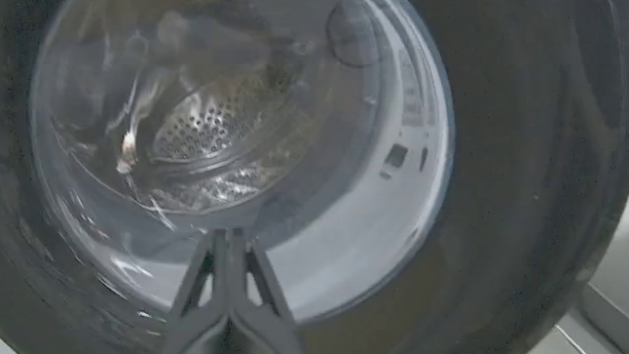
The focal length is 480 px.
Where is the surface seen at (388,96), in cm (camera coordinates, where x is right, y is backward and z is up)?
(6.7, -47.3, 7.5)

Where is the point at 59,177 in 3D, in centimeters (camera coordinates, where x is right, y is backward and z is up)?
(-22.6, -39.6, 0.1)

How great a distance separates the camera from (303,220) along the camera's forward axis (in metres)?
0.507

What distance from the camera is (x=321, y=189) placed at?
49.9 centimetres

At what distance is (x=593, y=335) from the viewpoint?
4.625 feet

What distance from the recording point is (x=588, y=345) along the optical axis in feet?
4.412

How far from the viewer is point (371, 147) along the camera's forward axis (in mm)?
494

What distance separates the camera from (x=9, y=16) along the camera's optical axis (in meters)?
0.314

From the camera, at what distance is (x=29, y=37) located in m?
0.336

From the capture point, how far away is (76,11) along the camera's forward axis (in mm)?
351

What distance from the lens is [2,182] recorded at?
34.9 centimetres

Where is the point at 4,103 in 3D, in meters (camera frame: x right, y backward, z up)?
(-0.238, -0.338, 0.058)
